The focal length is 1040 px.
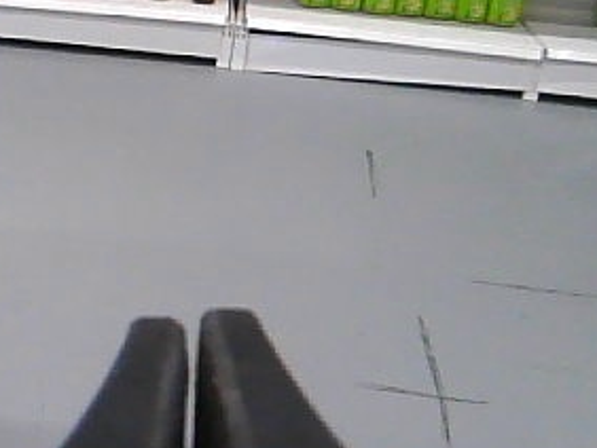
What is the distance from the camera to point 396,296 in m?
2.02

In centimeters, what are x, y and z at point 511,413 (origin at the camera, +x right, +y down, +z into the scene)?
(33.1, 29.6, 174.2)

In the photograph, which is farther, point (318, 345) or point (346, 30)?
point (346, 30)

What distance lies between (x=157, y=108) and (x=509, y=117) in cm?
100.5

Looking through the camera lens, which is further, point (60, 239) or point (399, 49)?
point (399, 49)

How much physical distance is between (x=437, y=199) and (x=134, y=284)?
2.695 feet

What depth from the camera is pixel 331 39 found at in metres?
3.06

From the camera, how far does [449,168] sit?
261.5 centimetres

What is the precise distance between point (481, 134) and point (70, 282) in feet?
4.50

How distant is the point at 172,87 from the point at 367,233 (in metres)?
0.90

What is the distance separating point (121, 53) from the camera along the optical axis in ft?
10.04

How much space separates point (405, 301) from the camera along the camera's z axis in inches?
79.18

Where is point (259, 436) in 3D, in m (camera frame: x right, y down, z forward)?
(-0.004, 0.021, 0.106)

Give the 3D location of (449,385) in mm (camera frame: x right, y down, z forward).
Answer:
(243, 262, 1785)

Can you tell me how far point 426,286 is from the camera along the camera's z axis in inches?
81.69

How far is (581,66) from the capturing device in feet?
10.30

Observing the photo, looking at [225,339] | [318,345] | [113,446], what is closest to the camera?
[113,446]

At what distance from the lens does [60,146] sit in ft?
7.93

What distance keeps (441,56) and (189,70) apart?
29.22 inches

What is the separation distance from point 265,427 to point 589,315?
6.669 ft

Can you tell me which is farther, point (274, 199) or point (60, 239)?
point (274, 199)

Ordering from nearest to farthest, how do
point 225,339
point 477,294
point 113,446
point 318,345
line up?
point 113,446 → point 225,339 → point 318,345 → point 477,294

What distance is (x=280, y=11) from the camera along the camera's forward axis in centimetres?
316.8
